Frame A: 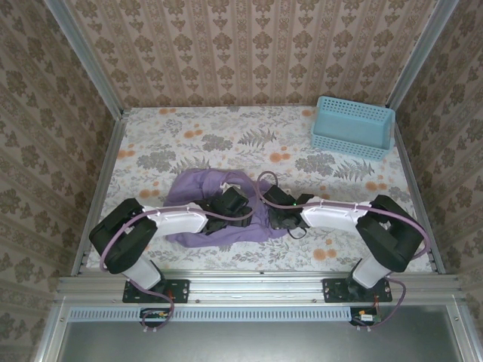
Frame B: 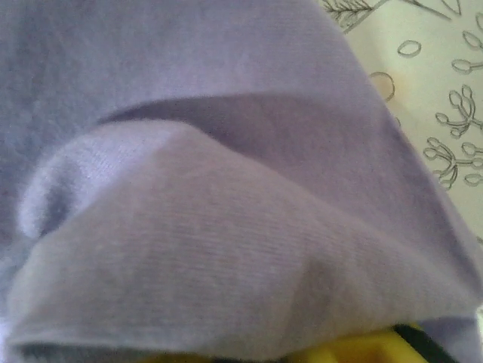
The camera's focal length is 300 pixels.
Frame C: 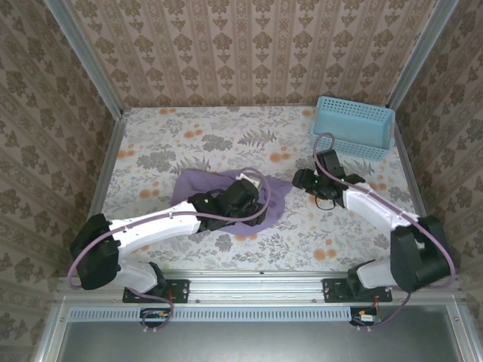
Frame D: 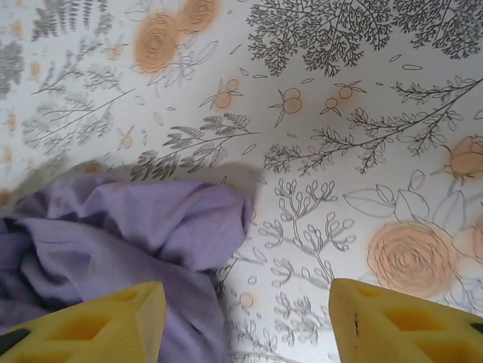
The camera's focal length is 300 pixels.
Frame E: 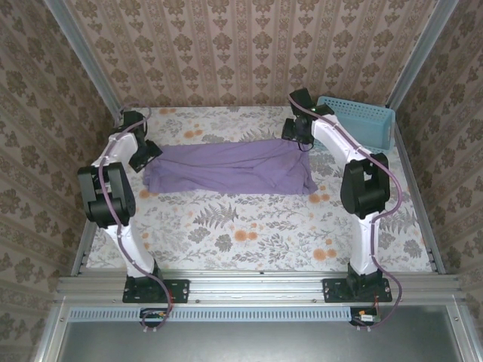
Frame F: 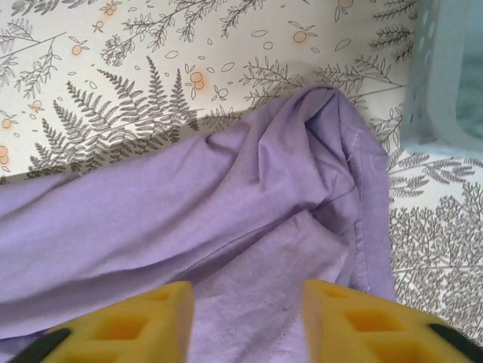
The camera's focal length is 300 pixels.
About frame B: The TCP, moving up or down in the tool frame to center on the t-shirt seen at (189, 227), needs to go 4 cm up.
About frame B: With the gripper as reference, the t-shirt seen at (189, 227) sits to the left.
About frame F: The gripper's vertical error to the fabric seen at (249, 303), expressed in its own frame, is 7 cm down.
